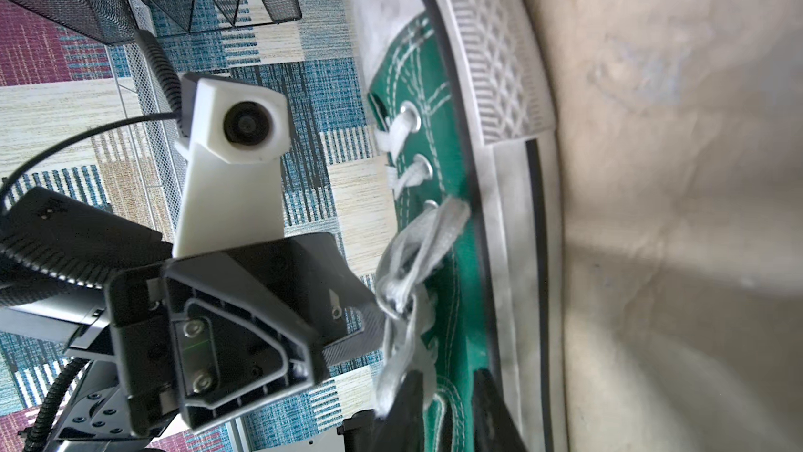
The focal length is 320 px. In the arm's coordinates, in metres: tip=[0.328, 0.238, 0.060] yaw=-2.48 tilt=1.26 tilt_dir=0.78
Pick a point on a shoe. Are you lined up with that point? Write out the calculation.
Shoe: at (454, 83)
Spot straight below the gripper: (524, 361)
Error right in the picture ≈ -0.035 m
Error up in the picture ≈ 0.072 m
Picture right, in the arm's axes = (cos(yaw), sin(yaw)) = (cos(-2.48), sin(-2.48)) = (-0.789, -0.614)
Picture up, in the arm's axes = (-sin(yaw), cos(yaw)) = (0.614, -0.789)
Move = error right · picture right + error up · picture up = -0.035 · (-0.789, -0.614) + 0.072 · (0.614, -0.789) = (0.072, -0.035) m
New position = tip + move = (0.328, 0.238) + (0.072, -0.035) = (0.400, 0.203) m
Length of the move = √(0.072² + (-0.035)²) = 0.080 m
Lined up (within 0.02 m)? 0.080 ≥ 0.02, so no
